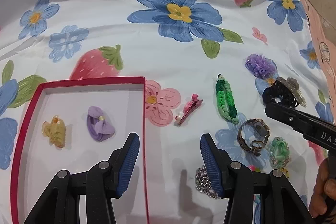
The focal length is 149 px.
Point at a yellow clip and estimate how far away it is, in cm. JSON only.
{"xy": [54, 131], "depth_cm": 16.0}
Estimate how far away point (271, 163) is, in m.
0.19
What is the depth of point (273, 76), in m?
0.31
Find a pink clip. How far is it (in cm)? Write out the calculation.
Location: (188, 109)
Opposite edges: (177, 125), (198, 98)
Size in the image = √((198 − 177)² + (125 − 98)²) = 34 px
Actual size ≈ 5.4 cm
Distance from the camera = focal length × actual size ÷ size in the image = 149 × 5.4 ÷ 34 = 23.7 cm
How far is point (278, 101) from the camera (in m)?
0.26
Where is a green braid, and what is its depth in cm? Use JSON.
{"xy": [226, 101], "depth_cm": 24.4}
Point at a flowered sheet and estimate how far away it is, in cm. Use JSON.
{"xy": [119, 20], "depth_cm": 31.6}
